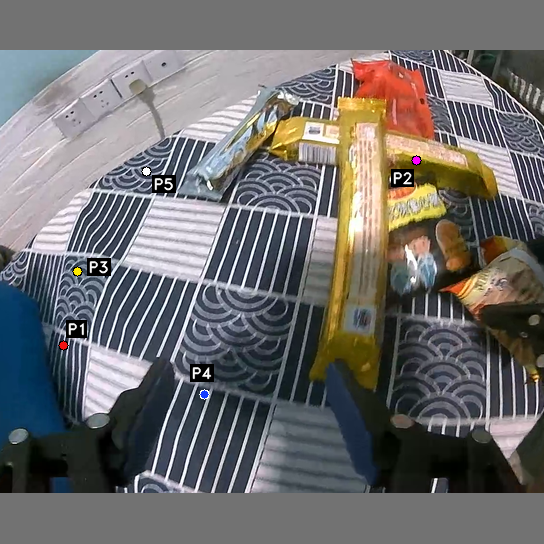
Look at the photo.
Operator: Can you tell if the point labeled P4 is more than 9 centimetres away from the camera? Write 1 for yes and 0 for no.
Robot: 1
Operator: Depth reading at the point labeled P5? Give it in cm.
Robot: 26.0 centimetres
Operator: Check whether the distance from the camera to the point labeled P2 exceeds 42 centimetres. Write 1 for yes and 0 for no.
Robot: 0
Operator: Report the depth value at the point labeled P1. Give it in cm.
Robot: 20.4 centimetres
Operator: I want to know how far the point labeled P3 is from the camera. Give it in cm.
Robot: 22.1 centimetres
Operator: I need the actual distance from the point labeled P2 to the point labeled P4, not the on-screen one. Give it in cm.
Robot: 25.0 centimetres
